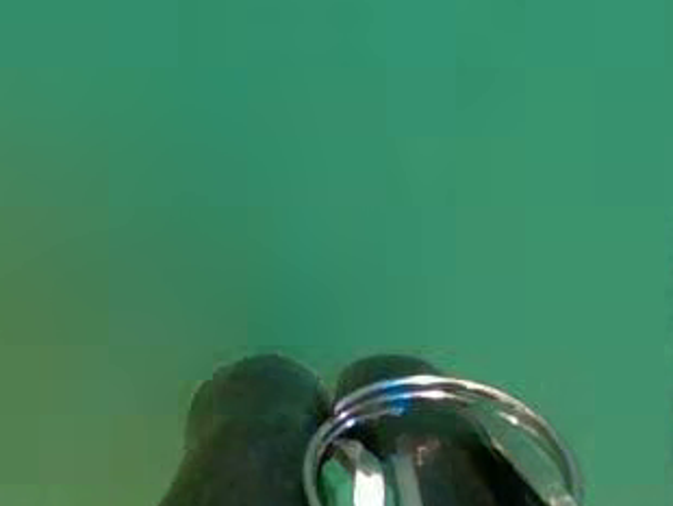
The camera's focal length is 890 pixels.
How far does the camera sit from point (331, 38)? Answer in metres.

Around 0.104 m.

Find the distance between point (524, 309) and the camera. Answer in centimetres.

That's 13.0 cm.

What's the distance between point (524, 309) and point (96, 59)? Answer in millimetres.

Roughly 69 mm.

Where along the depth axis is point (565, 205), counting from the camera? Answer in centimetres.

I'd estimate 12.3 cm.

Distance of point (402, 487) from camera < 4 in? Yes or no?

Yes

